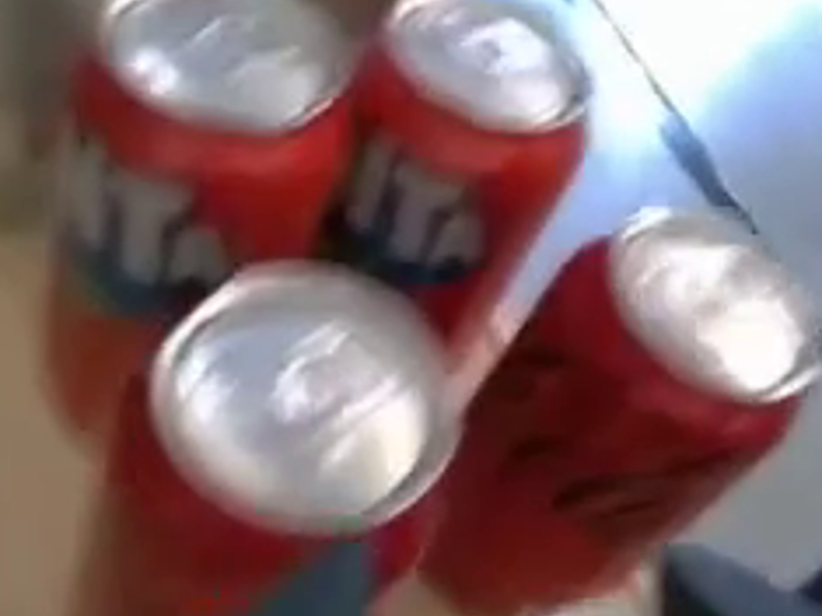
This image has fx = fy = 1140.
Q1. Whats the length of the red canned beverage @ (638, 400)
1: 7.1 cm
2: 12.7 cm
A1. 2

Q2. For my lab report, what is the width of the red canned beverage @ (638, 400)?
1: 9.8 cm
2: 16.0 cm
3: 6.0 cm
A2. 3

Q3. Camera-to-can @ (473, 89) range?
1: 18.5 cm
2: 27.2 cm
3: 40.0 cm
A3. 2

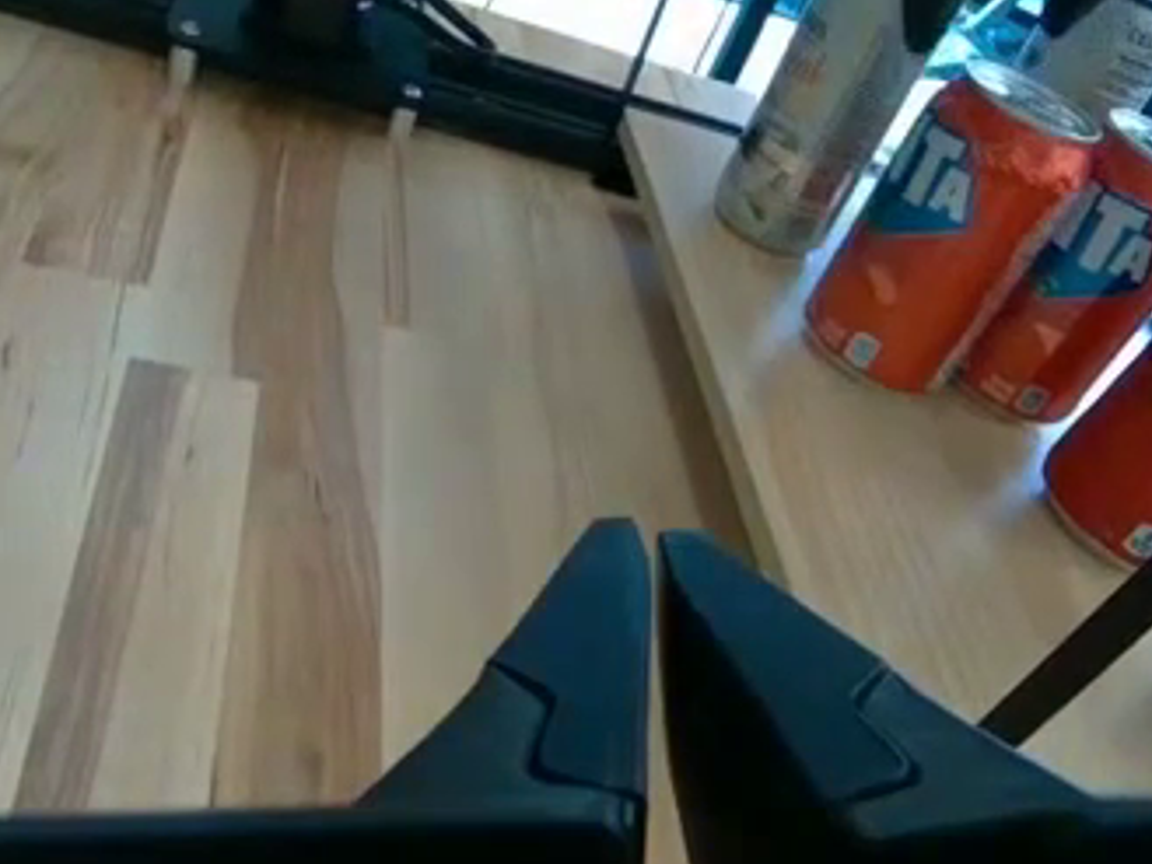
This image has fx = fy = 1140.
Q4. Whats the length of the can @ (985, 176)
1: 7.0 cm
2: 3.9 cm
3: 12.4 cm
A4. 3

Q5. For my lab report, what is the width of the can @ (985, 176)?
1: 6.3 cm
2: 2.9 cm
A5. 1

Q6. Camera-to-can @ (985, 176) range?
1: 79.9 cm
2: 20.3 cm
3: 10.2 cm
4: 40.3 cm
A6. 4

